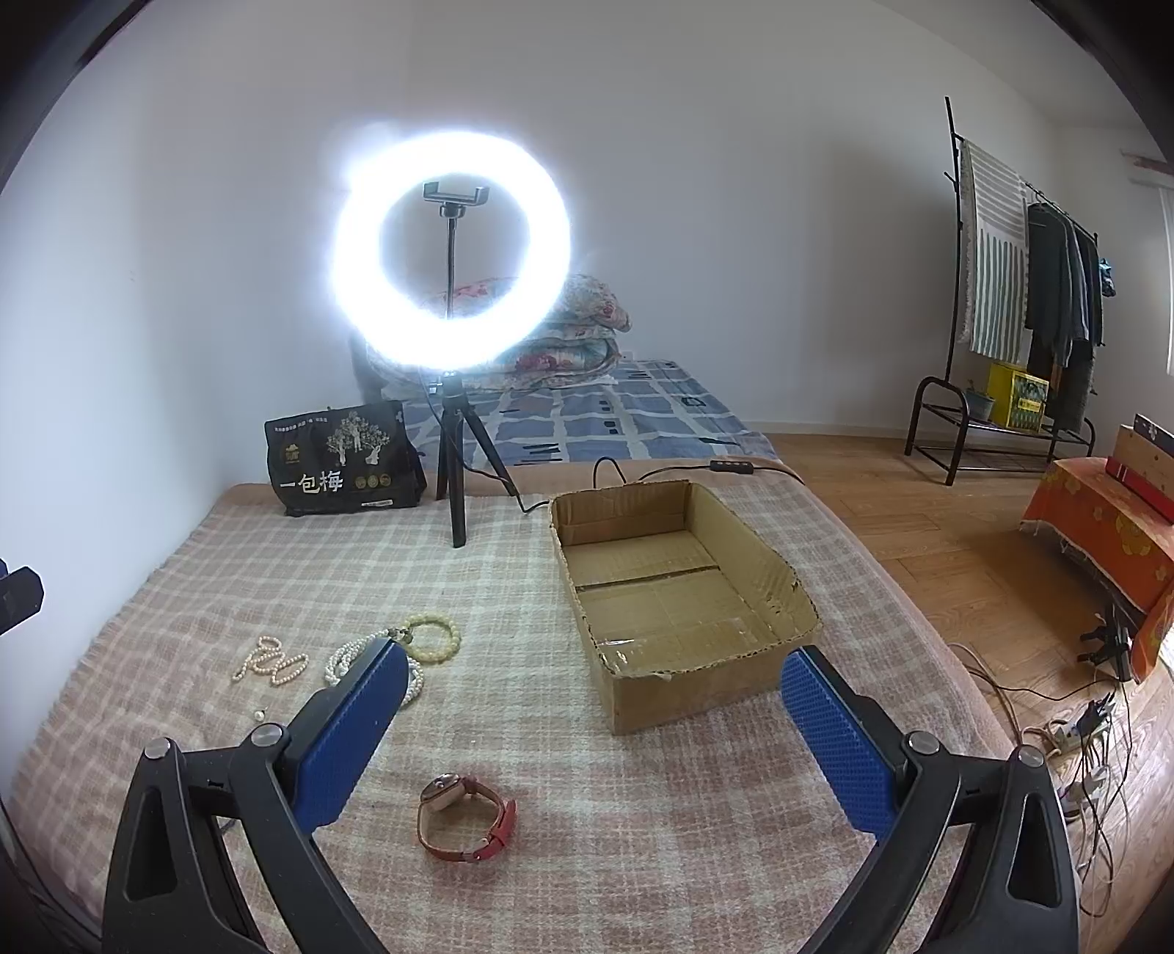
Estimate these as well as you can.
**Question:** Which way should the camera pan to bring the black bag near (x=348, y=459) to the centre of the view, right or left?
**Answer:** left

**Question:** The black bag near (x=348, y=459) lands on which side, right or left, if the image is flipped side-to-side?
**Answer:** right

